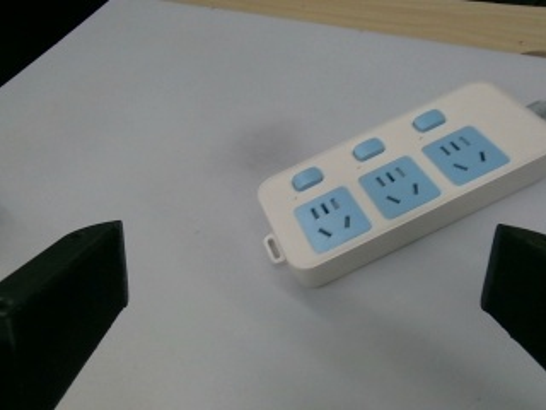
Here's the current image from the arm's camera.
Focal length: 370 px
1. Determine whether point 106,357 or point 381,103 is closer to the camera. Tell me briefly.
Point 106,357, by the look of it.
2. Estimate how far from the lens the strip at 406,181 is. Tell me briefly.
21.0 cm.
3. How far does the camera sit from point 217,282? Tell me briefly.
23.7 cm or so.
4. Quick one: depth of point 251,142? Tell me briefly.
The depth is 30.0 cm.
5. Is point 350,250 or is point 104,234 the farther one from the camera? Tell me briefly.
Point 350,250, I'd say.
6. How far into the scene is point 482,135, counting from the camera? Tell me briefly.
Depth: 21.6 cm.
